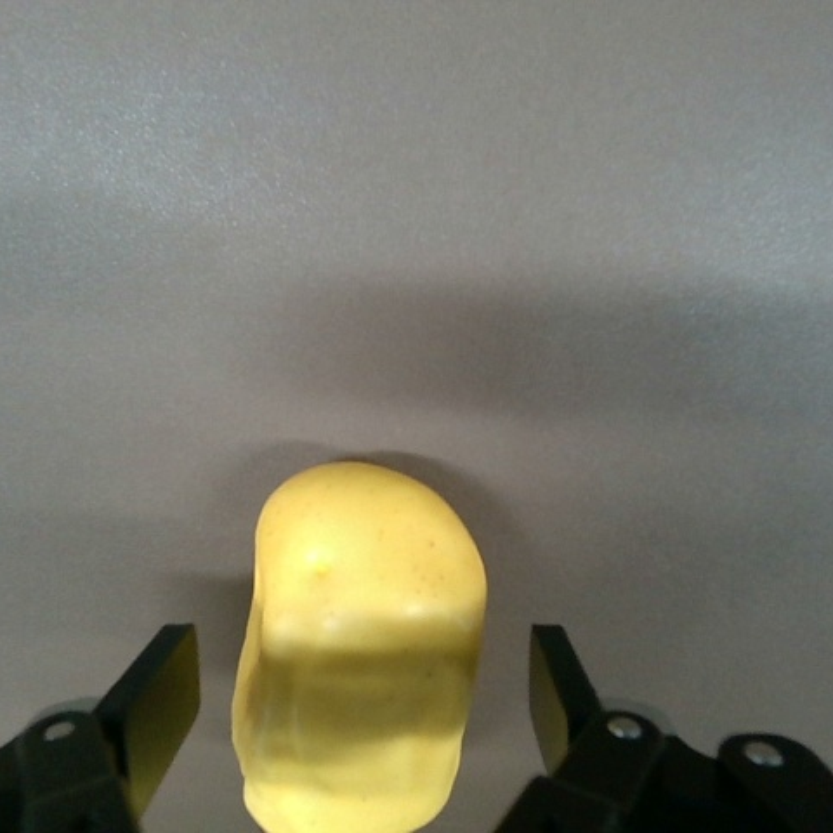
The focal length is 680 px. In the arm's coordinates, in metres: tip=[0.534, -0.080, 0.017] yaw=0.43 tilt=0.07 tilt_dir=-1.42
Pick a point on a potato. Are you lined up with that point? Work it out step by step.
Potato: at (361, 644)
Going straight down, the gripper lands at: (364, 678)
Error right in the picture ≈ 0.002 m
Error up in the picture ≈ 0.024 m
Picture right, in the arm's axes = (cos(yaw), sin(yaw)) = (cos(0.43), sin(0.43)) = (0.909, 0.417)
Picture up, in the arm's axes = (-sin(yaw), cos(yaw)) = (-0.417, 0.909)
Move = error right × picture right + error up × picture up = 0.002 × (0.909, 0.417) + 0.024 × (-0.417, 0.909) = (-0.008, 0.023) m
Goal = tip + move = (0.534, -0.080) + (-0.008, 0.023) = (0.526, -0.057) m
Distance to move = √((-0.008)² + 0.023²) = 0.024 m
Lined up (within 0.02 m)? 0.024 ≥ 0.02, so no
